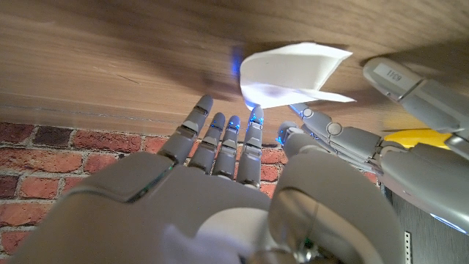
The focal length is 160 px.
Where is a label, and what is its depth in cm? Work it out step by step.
Position in the image: (291, 75)
Endpoints: (240, 78), (333, 71)
Apparent size = √((333 - 240)² + (78 - 71)²) = 93 px
Physical size ≈ 7.4 cm
Depth = focal length · physical size / apparent size = 160 · 7.4 / 93 = 12.7 cm
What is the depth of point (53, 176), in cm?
48.9
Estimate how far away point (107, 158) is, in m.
0.531
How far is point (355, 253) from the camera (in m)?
0.046
